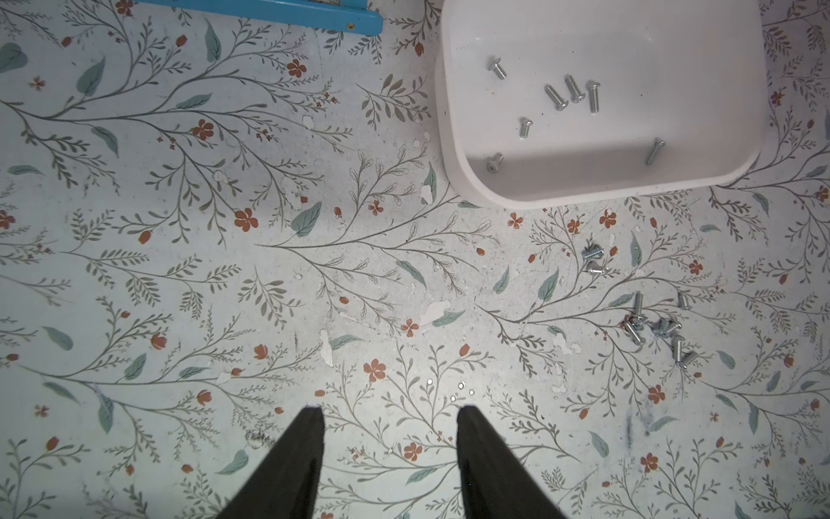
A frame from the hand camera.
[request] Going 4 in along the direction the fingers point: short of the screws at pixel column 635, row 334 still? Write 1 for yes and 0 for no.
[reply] 1
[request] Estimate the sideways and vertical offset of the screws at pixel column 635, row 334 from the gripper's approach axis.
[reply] 8.9 in to the right / 3.8 in down
